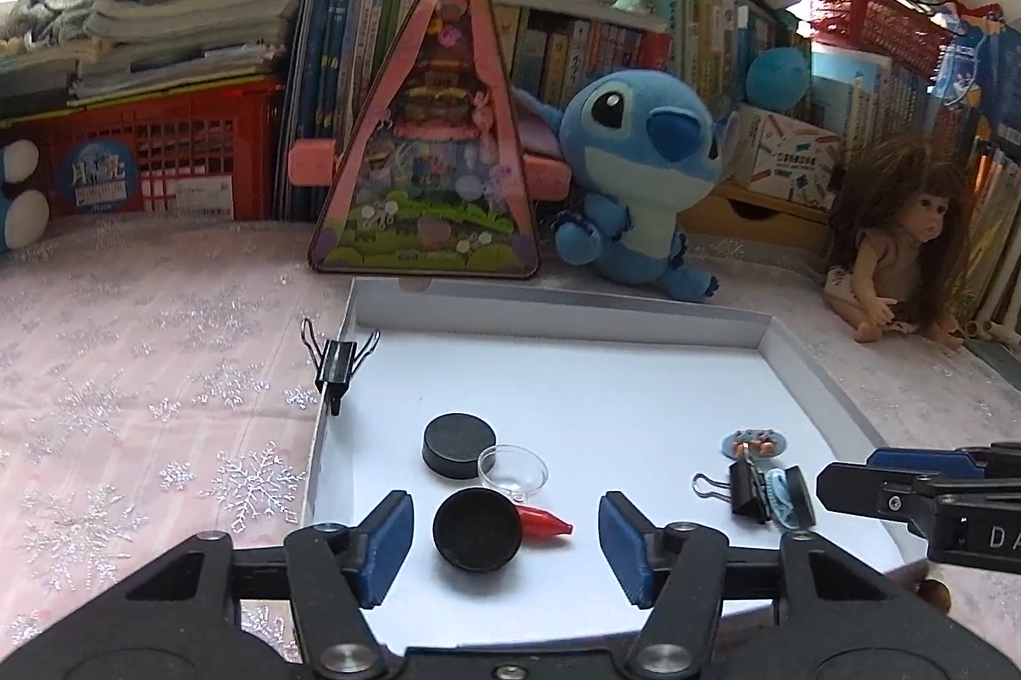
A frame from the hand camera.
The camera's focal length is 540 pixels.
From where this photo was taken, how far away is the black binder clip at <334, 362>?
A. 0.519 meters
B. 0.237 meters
B
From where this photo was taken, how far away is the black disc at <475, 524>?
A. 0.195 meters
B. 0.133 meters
A
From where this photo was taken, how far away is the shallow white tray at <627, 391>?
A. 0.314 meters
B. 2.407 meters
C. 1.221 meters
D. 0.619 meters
A
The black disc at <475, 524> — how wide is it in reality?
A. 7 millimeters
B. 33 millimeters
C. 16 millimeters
B
